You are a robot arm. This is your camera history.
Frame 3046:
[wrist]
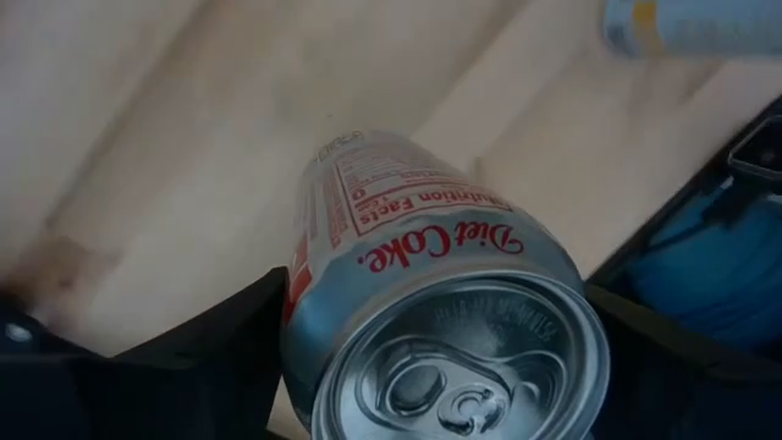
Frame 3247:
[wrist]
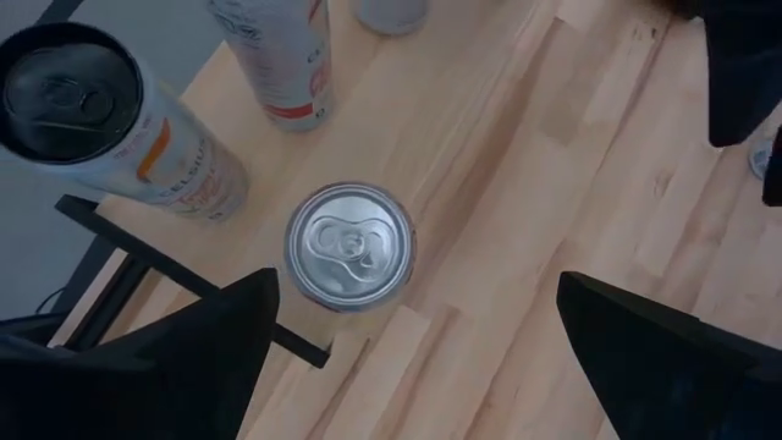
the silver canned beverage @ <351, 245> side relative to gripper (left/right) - Left.
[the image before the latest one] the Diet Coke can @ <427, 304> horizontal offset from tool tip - Left 5 mm.
